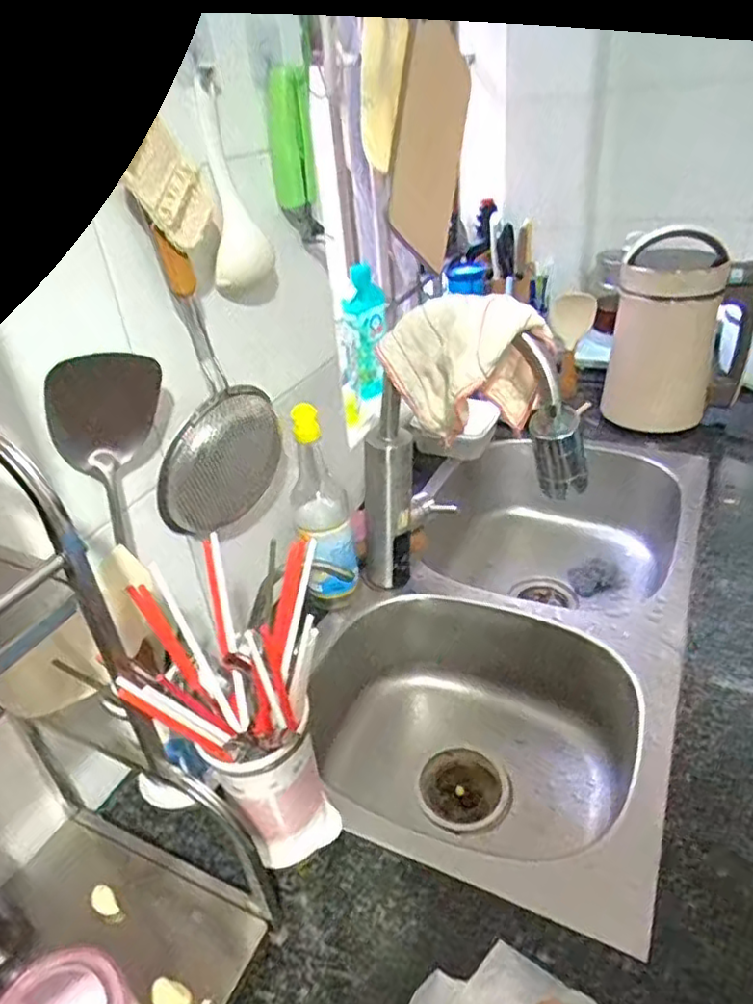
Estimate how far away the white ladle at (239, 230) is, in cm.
60.5
